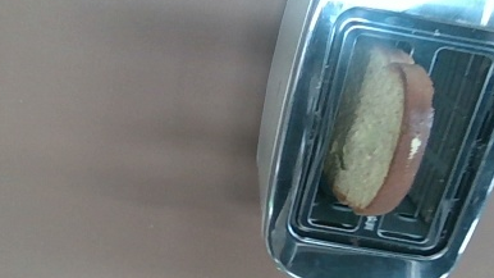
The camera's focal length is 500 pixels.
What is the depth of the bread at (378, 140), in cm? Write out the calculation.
True size ≈ 10.4 cm
Edge pixels: (360, 213), (401, 51)
Size in pixels = √((401 − 360)² + (213 − 51)²) = 167 px
Distance = focal length × true size / size in pixels = 500 × 10.4 / 167 = 31.1 cm
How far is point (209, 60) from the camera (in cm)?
50.8
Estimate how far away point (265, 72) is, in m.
0.508
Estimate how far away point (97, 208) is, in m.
0.578
